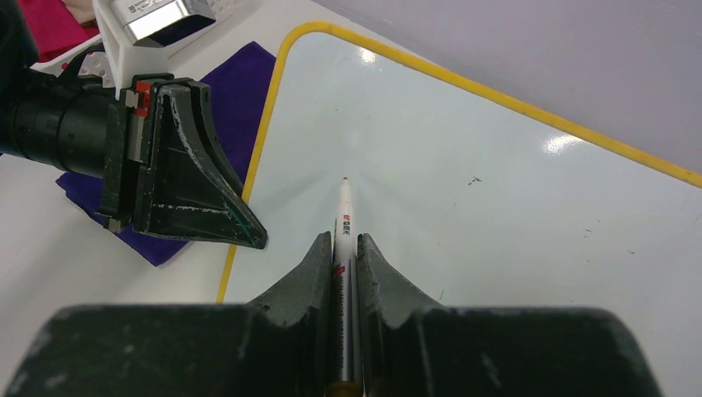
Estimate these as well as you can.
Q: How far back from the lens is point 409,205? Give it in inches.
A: Approx. 8.9 in
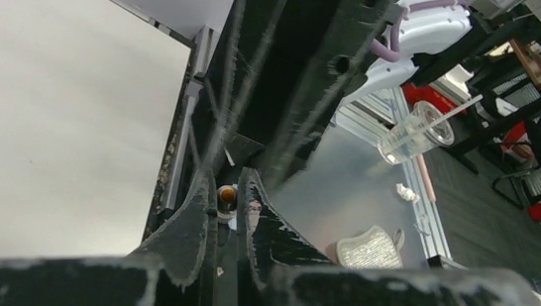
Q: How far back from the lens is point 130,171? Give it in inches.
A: Approx. 19.3 in
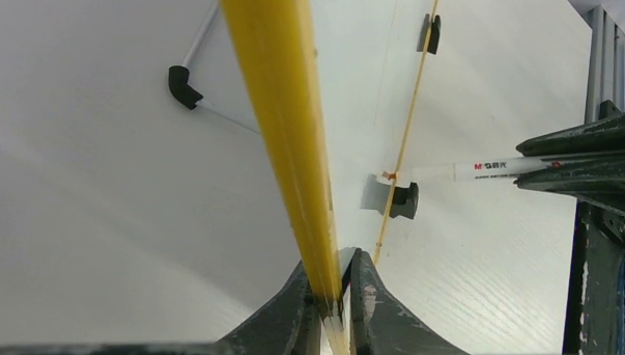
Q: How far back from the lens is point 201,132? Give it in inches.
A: Approx. 10.1 in
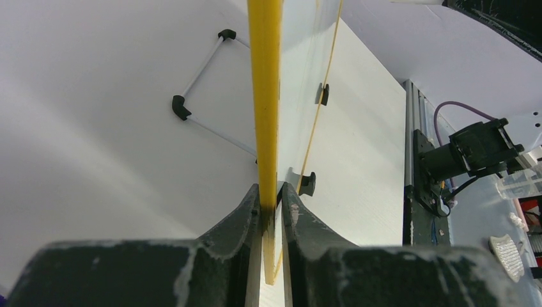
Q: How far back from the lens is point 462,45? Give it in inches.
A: Approx. 25.8 in
